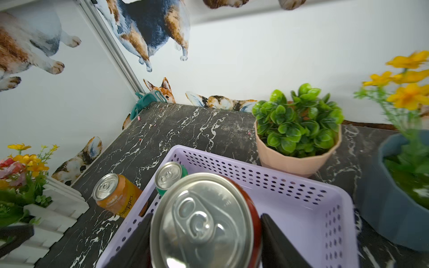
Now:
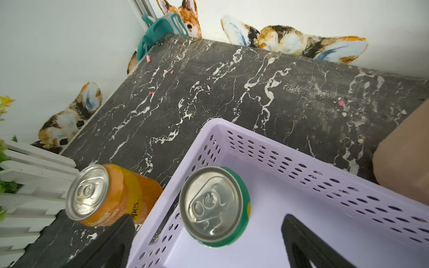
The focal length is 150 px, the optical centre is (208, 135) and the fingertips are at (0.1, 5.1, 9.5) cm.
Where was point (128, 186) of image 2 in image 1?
[127, 186]
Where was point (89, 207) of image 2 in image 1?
[107, 193]
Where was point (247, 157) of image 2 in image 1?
[199, 167]
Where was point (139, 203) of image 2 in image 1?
[133, 197]
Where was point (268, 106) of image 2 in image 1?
[213, 139]
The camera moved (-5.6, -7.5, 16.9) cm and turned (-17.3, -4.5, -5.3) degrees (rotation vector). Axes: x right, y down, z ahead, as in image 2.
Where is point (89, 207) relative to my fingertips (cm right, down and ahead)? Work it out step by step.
In image 1: (107, 193)
Lens distortion: small
Without the rotation = (107, 193) rotated by (17.3, 4.5, 5.3) degrees = (126, 136)
Parallax in y = 136 − 207 = -71 px
Pixels from centre = 136 − 135 = 1 px
Depth = (focal length × move down − pixels from centre × move ahead) ÷ parallax = (150 × (-7.5) − 1 × 16.9) ÷ (-71) = (-1125 − 16.9) ÷ (-71) = -1141.9 ÷ (-71) = 16.1 cm
Right of the camera ≈ -12.7 cm
Down from the camera ≈ 7.2 cm
Offset = (right, down, depth) − fingertips = (-12.7, 7.2, 16.1) − (0.1, 5.1, 9.5) = (-12.8, 2.1, 6.6) cm
Is that point where the fingertips would close? no
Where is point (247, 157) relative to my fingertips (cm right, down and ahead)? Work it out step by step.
In image 1: (199, 167)
Lens distortion: small
Without the rotation = (199, 167) rotated by (17.3, 4.5, 5.3) degrees = (210, 121)
Parallax in x = 210 − 247 = -37 px
Pixels from centre = 210 − 208 = 2 px
Depth = (focal length × move right − pixels from centre × move ahead) ÷ parallax = (150 × (-5.6) − 2 × 16.9) ÷ (-37) = (-840 − 33.8) ÷ (-37) = -873.8 ÷ (-37) = 23.6 cm
Right of the camera ≈ 6.2 cm
Down from the camera ≈ 3.1 cm
Offset = (right, down, depth) − fingertips = (6.2, 3.1, 23.6) − (0.1, 5.1, 9.5) = (6.1, -2.0, 14.1) cm
Is that point where the fingertips would close? no
